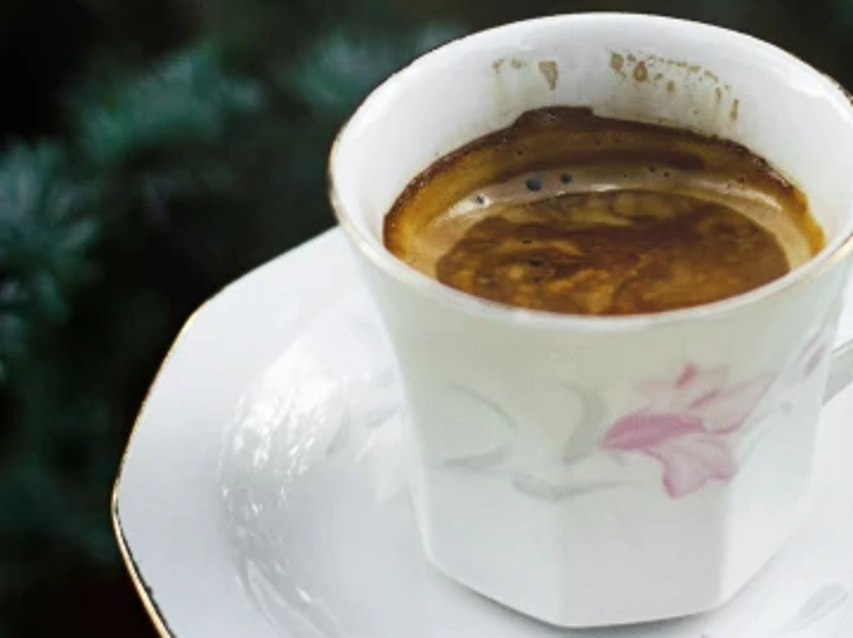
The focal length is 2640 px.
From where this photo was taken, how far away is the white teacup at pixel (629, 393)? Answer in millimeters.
305 mm from the camera.

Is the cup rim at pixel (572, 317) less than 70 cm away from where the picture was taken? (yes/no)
Yes

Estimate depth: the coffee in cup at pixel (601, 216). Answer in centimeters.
35.7 cm.

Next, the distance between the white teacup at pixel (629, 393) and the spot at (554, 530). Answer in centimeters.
roughly 2.4 cm

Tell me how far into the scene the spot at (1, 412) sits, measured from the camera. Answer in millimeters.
Close to 390 mm.

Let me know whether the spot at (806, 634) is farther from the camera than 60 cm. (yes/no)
No

